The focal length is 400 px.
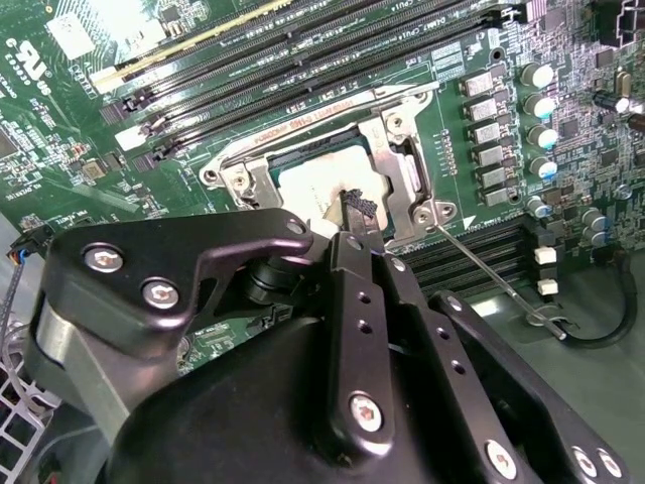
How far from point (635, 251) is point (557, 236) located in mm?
54

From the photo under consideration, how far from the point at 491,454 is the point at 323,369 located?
32 millimetres

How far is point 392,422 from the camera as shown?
6.5 centimetres

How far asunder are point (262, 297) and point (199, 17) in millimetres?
104

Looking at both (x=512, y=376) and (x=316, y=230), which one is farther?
(x=316, y=230)

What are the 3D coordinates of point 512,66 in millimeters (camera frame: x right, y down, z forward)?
(75, -68, 156)

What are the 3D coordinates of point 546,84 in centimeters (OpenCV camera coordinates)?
(8.7, -6.0, 15.3)

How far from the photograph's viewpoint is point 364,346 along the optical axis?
79mm

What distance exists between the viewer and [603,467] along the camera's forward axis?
0.08 metres

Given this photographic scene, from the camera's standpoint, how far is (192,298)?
0.249 ft

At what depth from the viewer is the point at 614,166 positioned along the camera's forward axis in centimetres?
18.1

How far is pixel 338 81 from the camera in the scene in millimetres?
153

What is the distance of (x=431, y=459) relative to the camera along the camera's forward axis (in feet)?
0.23

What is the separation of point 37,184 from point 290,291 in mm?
134

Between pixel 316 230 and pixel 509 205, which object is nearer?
pixel 316 230

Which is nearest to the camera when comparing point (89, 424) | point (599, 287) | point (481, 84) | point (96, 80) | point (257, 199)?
point (96, 80)

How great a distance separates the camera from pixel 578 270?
21.3cm
